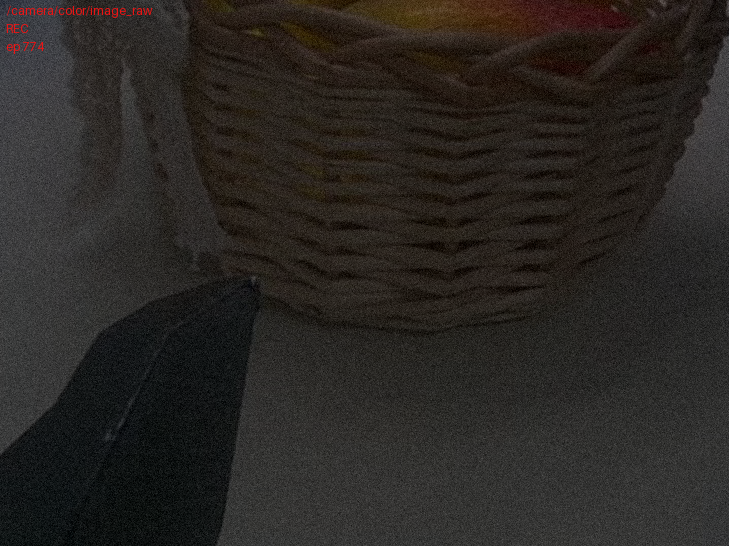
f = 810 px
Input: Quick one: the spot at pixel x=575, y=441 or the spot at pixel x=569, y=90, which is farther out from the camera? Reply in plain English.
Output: I'd go with the spot at pixel x=575, y=441.
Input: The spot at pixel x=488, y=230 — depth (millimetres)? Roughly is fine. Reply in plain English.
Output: The spot at pixel x=488, y=230 sits about 218 mm away.
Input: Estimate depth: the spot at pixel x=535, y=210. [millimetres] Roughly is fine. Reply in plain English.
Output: I'd say 215 mm.
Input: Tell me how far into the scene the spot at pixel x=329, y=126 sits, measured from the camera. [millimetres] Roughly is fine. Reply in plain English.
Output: The depth is 200 mm.
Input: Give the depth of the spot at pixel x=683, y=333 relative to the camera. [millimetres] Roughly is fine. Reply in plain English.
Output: The spot at pixel x=683, y=333 sits about 259 mm away.
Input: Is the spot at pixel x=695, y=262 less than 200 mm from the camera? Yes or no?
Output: no
